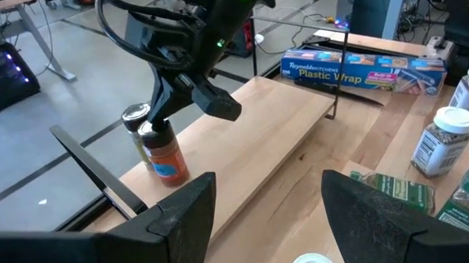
In this photo, is the gripper on the left or the right side of the black lid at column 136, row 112?
right
If the gripper moves 370 millimeters straight forward, do its fingertips undershoot the position level with the black lid?
no
Which is it in the photo: is the black lid to the left or to the right of the white-lidded jar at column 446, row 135?
left
gripper goes 100 millimeters forward, fingertips short of the white-lidded jar?
yes
